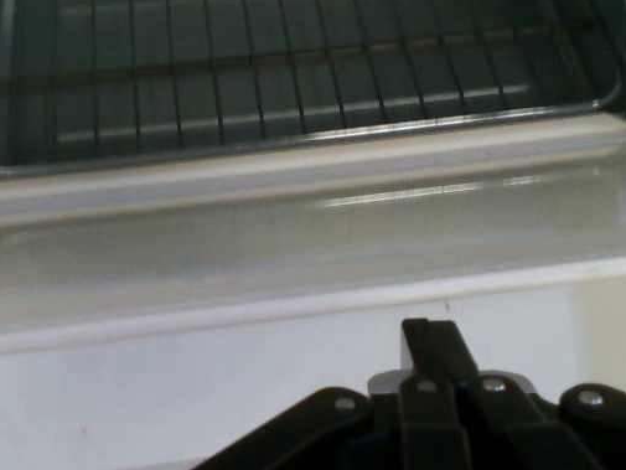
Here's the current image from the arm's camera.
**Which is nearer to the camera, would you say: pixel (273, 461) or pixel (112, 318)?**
pixel (273, 461)

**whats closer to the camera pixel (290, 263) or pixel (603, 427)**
pixel (603, 427)

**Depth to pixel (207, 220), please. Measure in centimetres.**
approx. 43.1 cm

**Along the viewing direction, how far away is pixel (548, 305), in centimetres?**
approx. 40.5 cm

